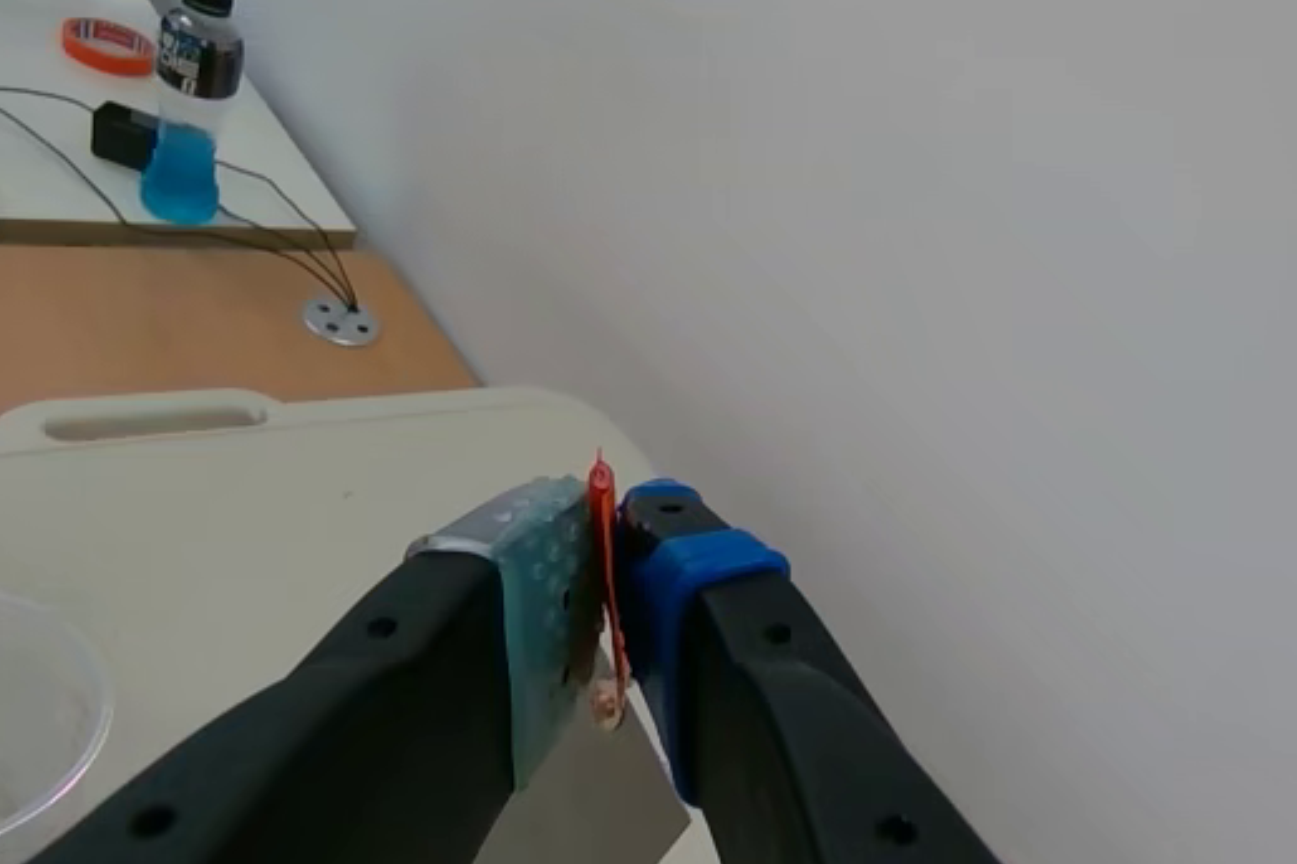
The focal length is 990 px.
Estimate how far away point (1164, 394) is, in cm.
53.5
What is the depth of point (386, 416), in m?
0.565
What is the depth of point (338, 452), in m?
0.530
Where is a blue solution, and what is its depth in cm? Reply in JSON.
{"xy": [177, 180], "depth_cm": 92.9}
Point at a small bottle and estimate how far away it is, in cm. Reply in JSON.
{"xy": [200, 46], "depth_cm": 83.3}
